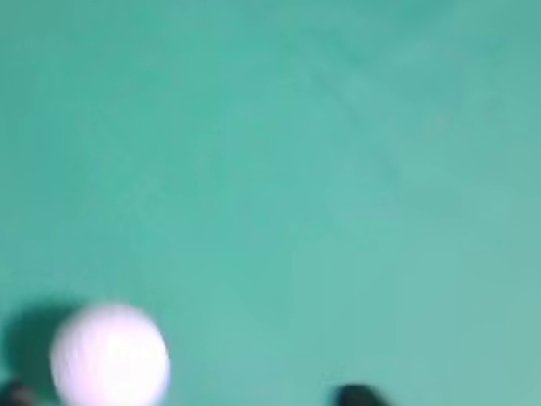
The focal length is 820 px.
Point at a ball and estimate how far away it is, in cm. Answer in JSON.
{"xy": [110, 354], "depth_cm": 29.1}
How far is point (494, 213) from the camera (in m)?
0.35
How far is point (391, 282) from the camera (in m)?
0.34
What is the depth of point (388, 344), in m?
0.34
